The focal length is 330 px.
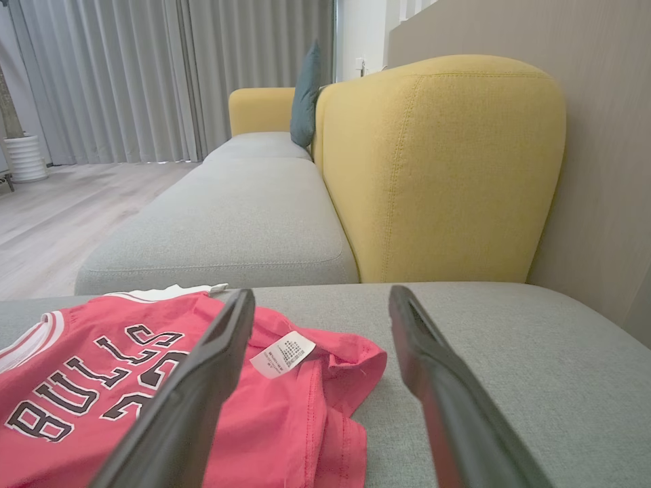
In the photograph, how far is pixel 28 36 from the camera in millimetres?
3043

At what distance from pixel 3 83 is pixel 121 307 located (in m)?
3.55

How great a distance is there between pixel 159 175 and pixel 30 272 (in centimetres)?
185.3

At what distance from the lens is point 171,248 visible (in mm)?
654

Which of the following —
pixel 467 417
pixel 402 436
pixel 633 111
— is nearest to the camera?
pixel 467 417

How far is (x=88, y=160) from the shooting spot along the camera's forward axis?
3.52 m

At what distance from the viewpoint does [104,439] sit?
216 mm

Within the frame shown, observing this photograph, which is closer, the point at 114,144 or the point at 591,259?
the point at 591,259

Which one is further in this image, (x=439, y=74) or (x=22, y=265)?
(x=22, y=265)

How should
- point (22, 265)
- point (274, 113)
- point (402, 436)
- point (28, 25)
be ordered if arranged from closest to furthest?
point (402, 436) < point (22, 265) < point (274, 113) < point (28, 25)

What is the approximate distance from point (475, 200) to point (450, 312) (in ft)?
0.74

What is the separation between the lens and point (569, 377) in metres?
0.31

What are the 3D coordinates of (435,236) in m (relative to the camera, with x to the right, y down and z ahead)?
(0.186, -0.012, 0.577)

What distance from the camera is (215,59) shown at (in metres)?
3.33

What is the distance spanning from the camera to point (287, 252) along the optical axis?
0.66 m

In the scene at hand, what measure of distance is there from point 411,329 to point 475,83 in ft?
1.75

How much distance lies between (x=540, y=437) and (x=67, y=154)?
175.45 inches

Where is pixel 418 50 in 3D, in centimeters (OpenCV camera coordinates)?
(34.1, -70.8, 128.1)

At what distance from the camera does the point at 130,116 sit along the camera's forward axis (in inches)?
134.46

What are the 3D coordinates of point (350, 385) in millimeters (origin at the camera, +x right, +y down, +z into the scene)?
(21, 120, 273)

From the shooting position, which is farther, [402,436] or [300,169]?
[300,169]

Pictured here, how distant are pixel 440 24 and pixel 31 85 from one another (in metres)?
3.90

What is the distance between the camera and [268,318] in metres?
0.32
